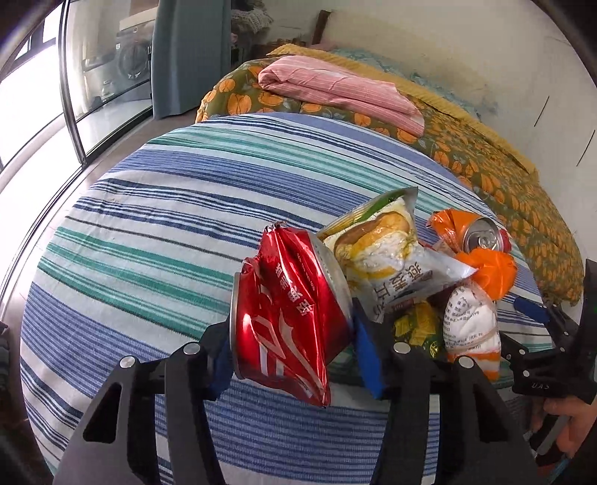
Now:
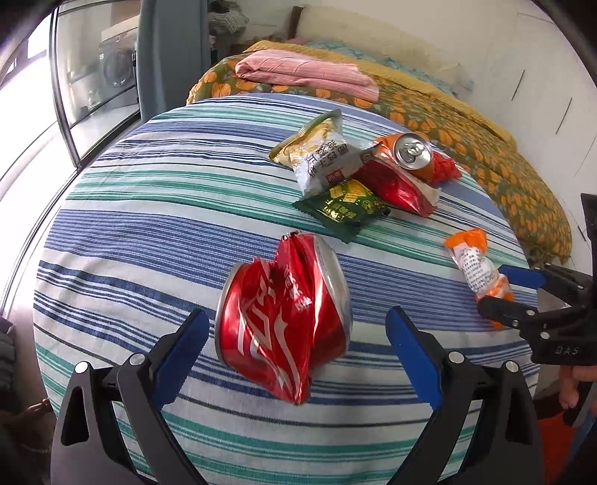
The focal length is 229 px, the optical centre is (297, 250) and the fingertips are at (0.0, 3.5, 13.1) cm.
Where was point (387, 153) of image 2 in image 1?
[449, 235]
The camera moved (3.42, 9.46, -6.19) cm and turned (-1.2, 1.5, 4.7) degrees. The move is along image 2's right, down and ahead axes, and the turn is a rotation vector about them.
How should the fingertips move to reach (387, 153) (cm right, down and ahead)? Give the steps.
Match in image 1: (449, 235)
Lens distortion: too large to triangulate
Depth by eye ≈ 25.2 cm
Right of the camera ≈ 11.2 cm
Down from the camera ≈ -12.0 cm
From the fingertips = (right, down, depth) - fingertips = (11.2, -12.0, 25.2) - (0.0, 3.5, 13.1) = (11.2, -15.5, 12.1) cm
If I closed now, would that point be between the fingertips? no
